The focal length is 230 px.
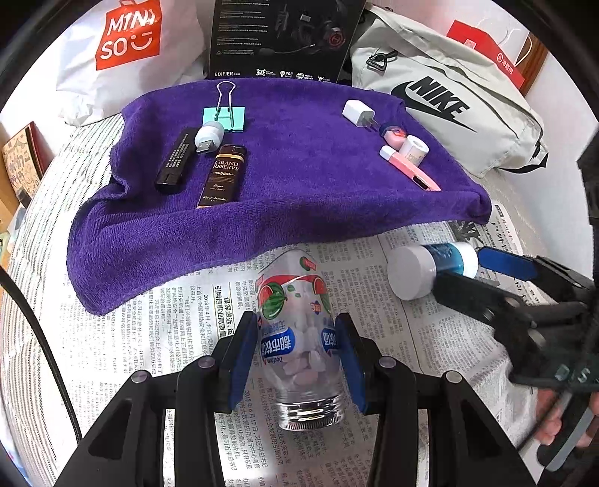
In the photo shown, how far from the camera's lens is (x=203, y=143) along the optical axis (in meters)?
0.161

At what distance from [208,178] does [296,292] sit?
109mm

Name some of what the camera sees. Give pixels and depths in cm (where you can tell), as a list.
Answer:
- white Miniso bag [127,41]
- striped cover [45,225]
- Nike bag [449,100]: 22.5 cm
- newspaper [169,337]: 11.0 cm
- mint binder clip [224,116]: 18.3 cm
- black Edifier box [280,38]

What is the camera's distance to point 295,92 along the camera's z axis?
228 millimetres

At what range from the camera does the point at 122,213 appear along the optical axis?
4.14 inches

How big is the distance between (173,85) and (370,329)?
36.7 centimetres

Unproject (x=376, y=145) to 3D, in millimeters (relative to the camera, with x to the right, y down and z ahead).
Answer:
(92, -132, 230)

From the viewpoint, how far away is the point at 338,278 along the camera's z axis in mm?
148

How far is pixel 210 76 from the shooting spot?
0.250m

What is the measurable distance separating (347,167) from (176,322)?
186mm

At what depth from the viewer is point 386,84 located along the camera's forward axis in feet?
0.869

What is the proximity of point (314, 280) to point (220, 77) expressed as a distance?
1.154 feet

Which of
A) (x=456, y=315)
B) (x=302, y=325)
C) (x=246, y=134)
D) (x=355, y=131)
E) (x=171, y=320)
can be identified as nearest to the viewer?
(x=302, y=325)

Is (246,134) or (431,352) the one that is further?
(246,134)

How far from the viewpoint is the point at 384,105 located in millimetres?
256

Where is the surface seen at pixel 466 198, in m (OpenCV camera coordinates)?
(0.165, -0.059, 0.172)

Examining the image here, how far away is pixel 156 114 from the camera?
170 millimetres

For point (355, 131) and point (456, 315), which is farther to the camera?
point (355, 131)
